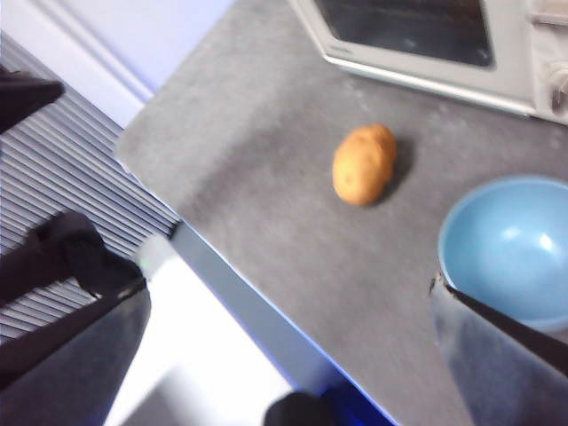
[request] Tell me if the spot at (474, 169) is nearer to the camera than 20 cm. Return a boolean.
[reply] False
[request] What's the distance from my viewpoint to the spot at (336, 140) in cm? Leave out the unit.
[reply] 54
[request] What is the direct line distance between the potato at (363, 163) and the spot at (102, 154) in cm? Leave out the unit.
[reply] 132
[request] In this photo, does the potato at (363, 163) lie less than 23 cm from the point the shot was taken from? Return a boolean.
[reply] False
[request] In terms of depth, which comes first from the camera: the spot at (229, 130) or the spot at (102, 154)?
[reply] spot at (229, 130)
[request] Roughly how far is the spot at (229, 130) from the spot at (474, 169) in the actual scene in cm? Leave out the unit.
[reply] 40
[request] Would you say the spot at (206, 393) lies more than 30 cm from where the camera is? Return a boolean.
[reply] True
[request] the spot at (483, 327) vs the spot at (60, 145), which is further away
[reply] spot at (60, 145)
